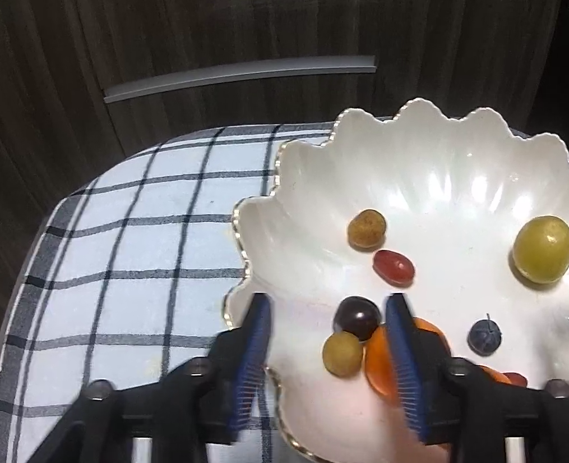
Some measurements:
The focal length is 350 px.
The real-world distance between the scalloped dish at [444, 181] and the point at [419, 223] is approximately 0.044 metres.
The real-world distance between the point at [388, 183] and the blue-checked cloth at [135, 237] is approximately 0.210 metres.
The real-world distance between the point at [349, 417] and the point at [171, 172] is approximately 0.268 metres.
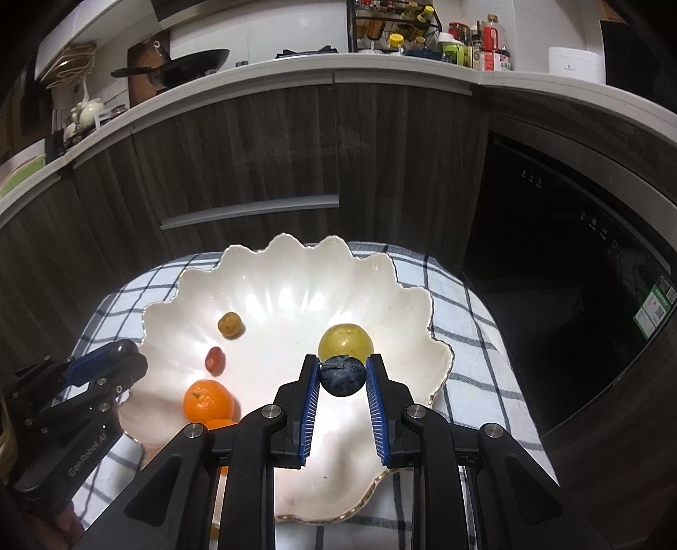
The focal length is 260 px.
The real-world distance between the white scalloped bowl at [295, 270] and the checked cloth at [473, 321] is approximately 0.210 metres.
The real-world distance between the green grape at [345, 340] and the blueberry at [342, 376] is approximately 0.092 metres.
The real-world distance between the small brown fruit at [230, 324] and the point at [423, 396] is approximately 0.200 metres.
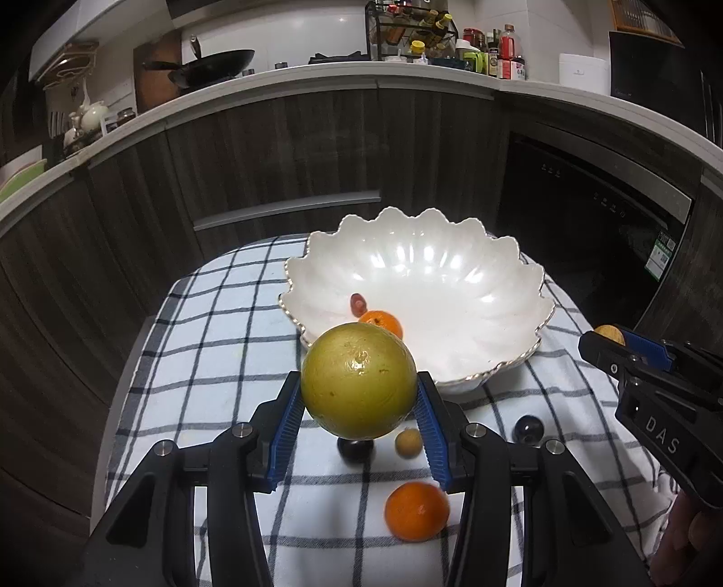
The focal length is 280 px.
The real-world distance between the checked cloth at [204, 352] and the large yellow-green fruit at [359, 380] is approximately 0.266 metres.
The real-world distance between the white scalloped bowl at [452, 271] and the point at [241, 347] is approximately 0.281 metres.
The real-world distance between the point at [211, 347] and the small tan fruit at [409, 444] is approximately 0.240 metres.
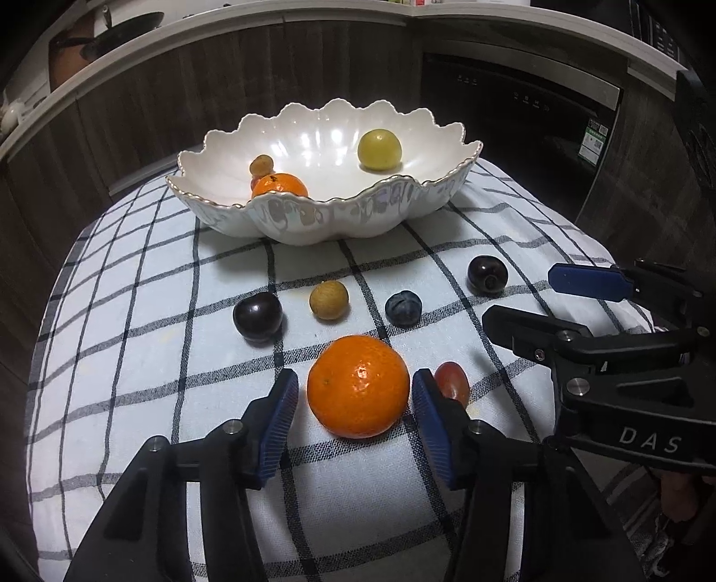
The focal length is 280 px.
The real-world distance between the bowl at [429, 195] and the orange at [358, 386] is approximately 0.127 metres.
The real-world distance between the checked cloth at [134, 358] and the point at [360, 168] is approximately 0.280 metres.
The real-world distance between the point at [174, 262] and the point at [508, 109] is approximately 0.678 metres.
